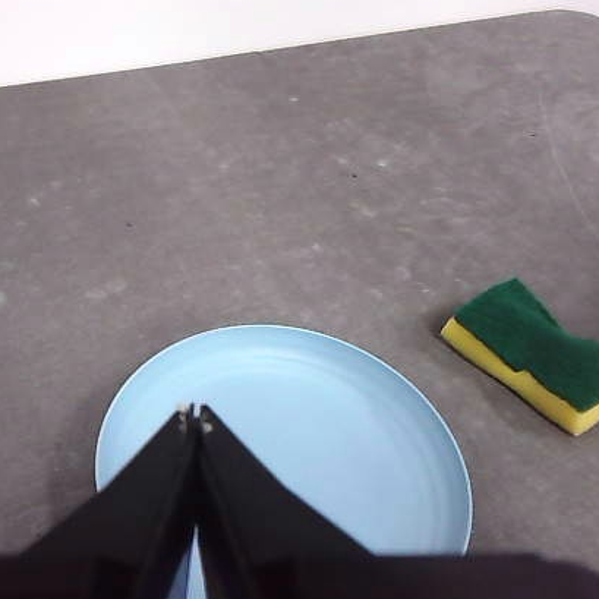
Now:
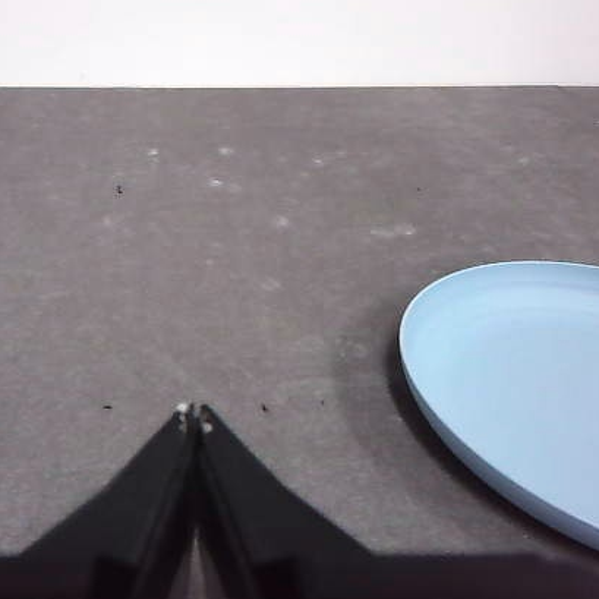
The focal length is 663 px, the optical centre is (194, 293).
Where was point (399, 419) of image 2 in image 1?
hidden
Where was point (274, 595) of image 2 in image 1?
on the gripper
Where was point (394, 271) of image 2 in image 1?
[105, 344]
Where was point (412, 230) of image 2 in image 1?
[122, 285]
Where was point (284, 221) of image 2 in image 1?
[1, 298]
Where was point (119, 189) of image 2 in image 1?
out of view
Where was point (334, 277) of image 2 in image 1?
[50, 366]
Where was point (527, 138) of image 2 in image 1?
[228, 134]
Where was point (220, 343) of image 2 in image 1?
out of view
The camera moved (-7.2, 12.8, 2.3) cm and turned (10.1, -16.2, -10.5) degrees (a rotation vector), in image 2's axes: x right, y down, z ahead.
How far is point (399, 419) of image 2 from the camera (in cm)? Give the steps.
Match in image 1: hidden, so can't triangulate
Estimated depth ≈ 30.4 cm
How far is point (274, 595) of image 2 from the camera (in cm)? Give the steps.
Match in image 1: it moves with the camera, so can't triangulate
Estimated depth ≈ 6.5 cm
